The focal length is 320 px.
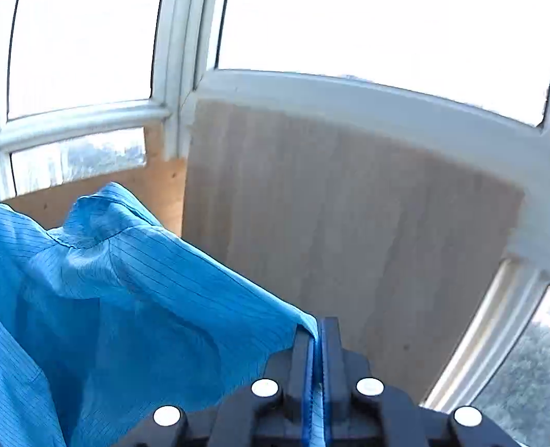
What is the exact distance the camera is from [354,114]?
359 millimetres

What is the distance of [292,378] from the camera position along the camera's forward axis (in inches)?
3.19

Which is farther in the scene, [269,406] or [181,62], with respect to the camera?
[181,62]

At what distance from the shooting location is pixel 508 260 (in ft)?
0.874

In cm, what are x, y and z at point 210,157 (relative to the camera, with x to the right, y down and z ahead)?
(-11.0, -11.2, 52.7)

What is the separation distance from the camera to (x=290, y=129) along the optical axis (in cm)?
40.8

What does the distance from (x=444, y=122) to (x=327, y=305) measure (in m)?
0.271

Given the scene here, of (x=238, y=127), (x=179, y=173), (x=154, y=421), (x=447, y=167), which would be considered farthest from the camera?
(x=179, y=173)

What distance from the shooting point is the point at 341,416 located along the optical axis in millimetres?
68

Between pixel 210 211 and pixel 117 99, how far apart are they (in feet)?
1.417

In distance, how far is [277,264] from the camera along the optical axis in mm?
455

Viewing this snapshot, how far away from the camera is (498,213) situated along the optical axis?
0.264m

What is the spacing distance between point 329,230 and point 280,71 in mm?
261

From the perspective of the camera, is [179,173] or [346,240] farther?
[179,173]

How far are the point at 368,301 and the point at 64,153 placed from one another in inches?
28.42

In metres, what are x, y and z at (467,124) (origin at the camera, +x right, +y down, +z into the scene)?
(0.194, -0.106, 0.273)

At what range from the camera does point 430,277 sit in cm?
31.5
